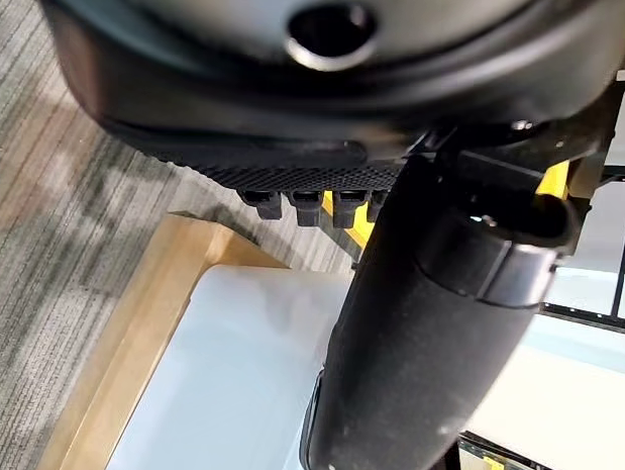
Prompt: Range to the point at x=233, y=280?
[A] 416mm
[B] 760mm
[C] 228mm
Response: [A] 416mm

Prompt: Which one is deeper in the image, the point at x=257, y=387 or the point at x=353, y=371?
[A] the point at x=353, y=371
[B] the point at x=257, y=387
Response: [B] the point at x=257, y=387

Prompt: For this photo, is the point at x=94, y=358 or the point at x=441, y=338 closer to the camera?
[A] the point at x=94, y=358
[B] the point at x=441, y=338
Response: [B] the point at x=441, y=338

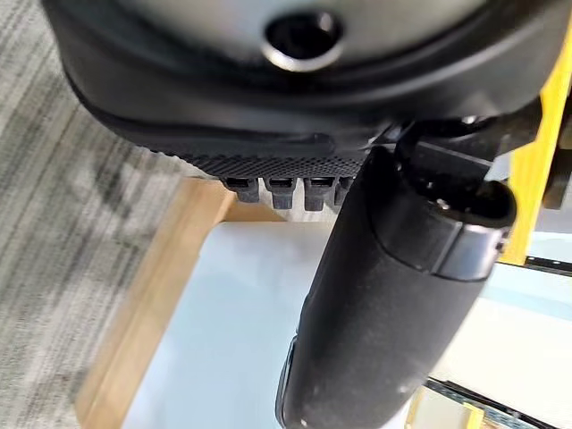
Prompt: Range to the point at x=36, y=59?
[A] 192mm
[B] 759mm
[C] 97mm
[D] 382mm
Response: [D] 382mm

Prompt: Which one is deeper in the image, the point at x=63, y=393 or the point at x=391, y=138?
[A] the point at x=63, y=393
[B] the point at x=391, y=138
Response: [A] the point at x=63, y=393

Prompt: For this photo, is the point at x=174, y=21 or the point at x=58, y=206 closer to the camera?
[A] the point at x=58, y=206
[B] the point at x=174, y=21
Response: [B] the point at x=174, y=21

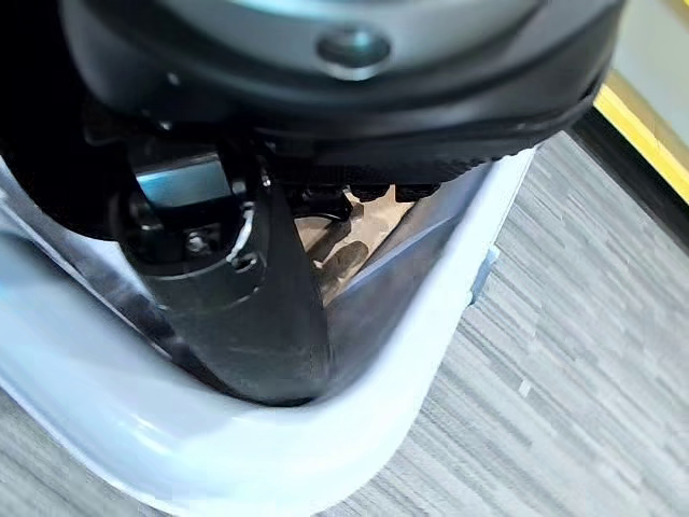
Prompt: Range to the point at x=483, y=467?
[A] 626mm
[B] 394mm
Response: [A] 626mm

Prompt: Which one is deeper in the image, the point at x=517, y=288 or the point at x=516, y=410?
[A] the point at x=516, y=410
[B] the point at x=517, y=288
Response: [B] the point at x=517, y=288

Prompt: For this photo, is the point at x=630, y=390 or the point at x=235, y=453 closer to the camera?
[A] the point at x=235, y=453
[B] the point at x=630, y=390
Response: [A] the point at x=235, y=453

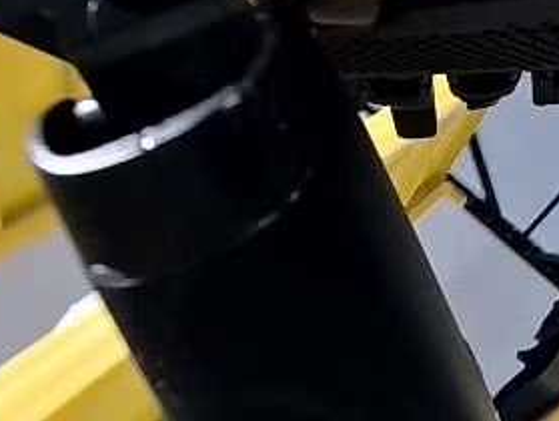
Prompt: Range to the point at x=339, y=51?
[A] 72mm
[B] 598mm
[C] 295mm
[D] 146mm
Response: [A] 72mm

